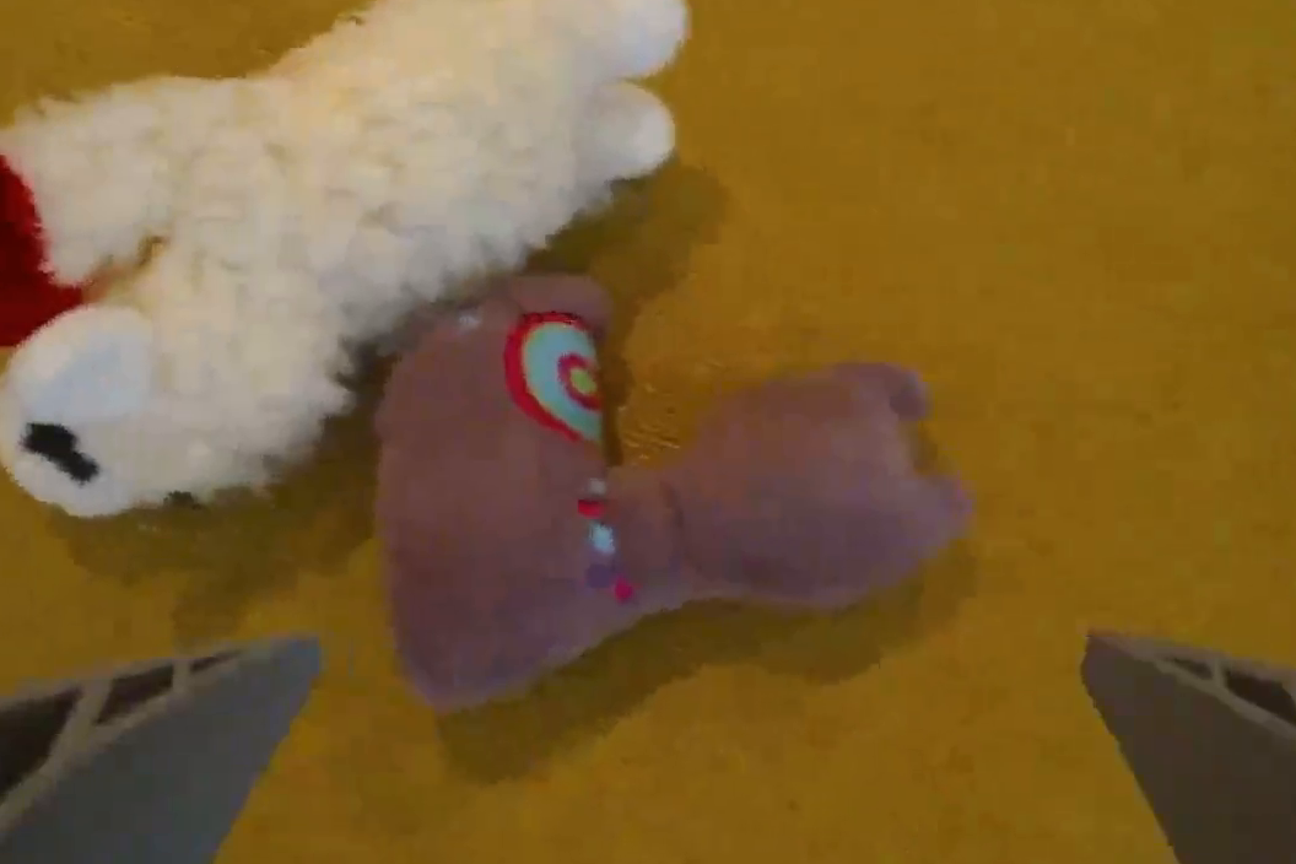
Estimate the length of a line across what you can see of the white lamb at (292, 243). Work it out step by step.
Actual size: about 14.4 cm
Endpoints: (12, 344), (666, 109)
Size in pixels = sqrt((666 - 12)^2 + (344 - 109)^2) = 695 px
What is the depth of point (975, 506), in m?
0.26
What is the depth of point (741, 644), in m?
0.24
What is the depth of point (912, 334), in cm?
27.8
